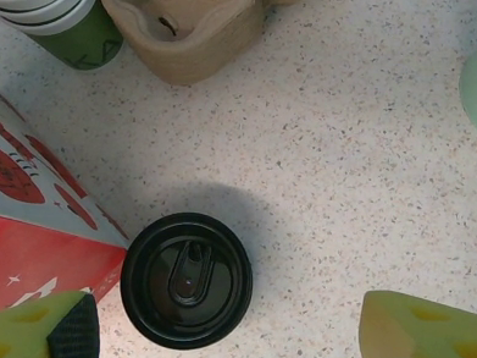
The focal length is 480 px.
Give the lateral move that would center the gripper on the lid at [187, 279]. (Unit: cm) Something like 2.5 cm to the left.
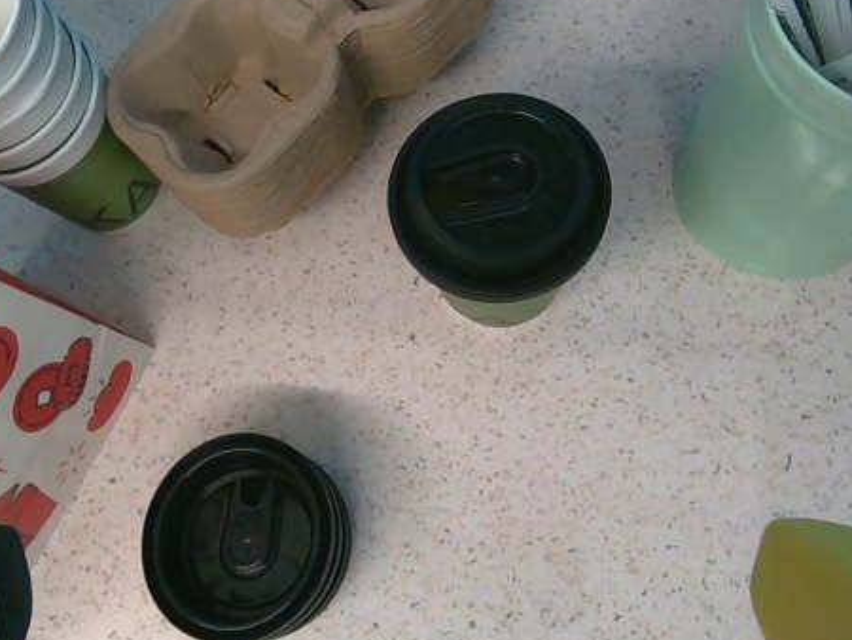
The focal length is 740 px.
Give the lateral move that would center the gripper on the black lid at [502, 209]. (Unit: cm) Something like 4.7 cm to the right.
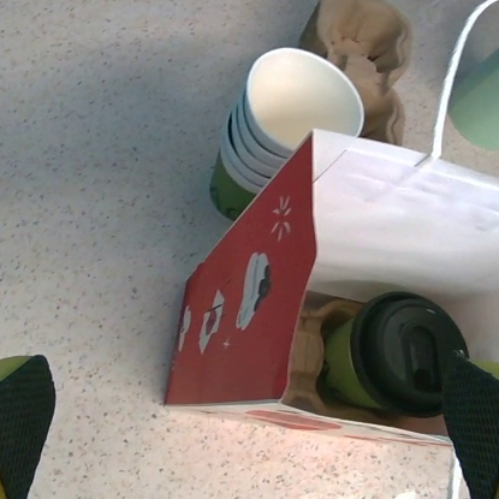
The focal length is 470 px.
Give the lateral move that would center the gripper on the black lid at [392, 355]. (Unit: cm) Something like 9.8 cm to the right.
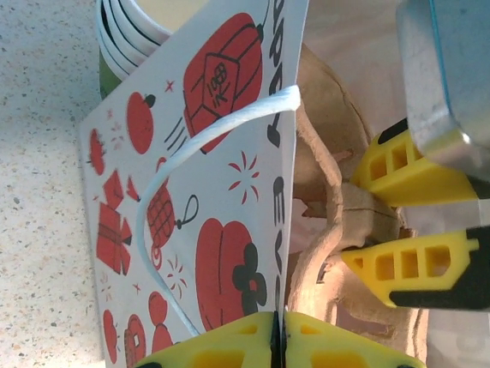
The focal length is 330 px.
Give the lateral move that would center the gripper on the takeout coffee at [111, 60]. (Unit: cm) Something like 11.4 cm to the left.
